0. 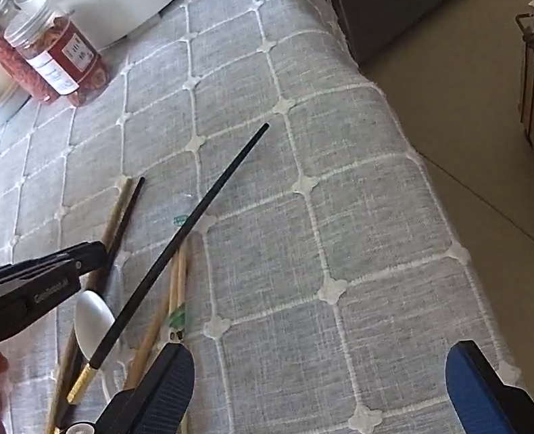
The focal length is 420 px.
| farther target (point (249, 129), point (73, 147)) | Point (73, 147). |
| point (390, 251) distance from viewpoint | 21.2cm. |
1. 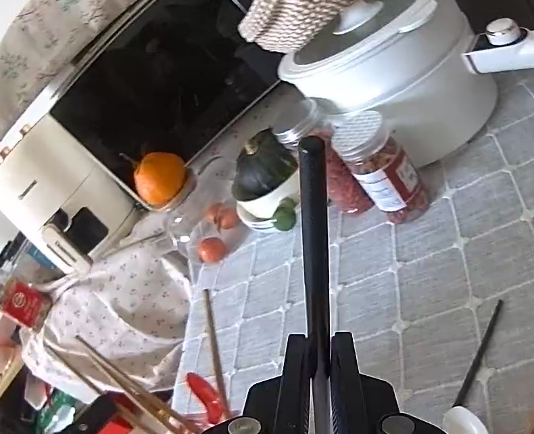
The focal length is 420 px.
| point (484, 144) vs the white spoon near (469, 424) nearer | The white spoon near (469, 424). |
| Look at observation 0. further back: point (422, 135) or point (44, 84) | Point (422, 135). |
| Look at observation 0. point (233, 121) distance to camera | 29.9cm. |
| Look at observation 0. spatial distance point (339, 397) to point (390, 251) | 8.0cm. |
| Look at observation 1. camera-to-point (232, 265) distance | 62.0cm. |
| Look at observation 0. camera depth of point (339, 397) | 18.8cm. |
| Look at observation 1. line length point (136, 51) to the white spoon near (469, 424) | 63.2cm. |
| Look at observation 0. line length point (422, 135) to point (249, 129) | 37.5cm. |
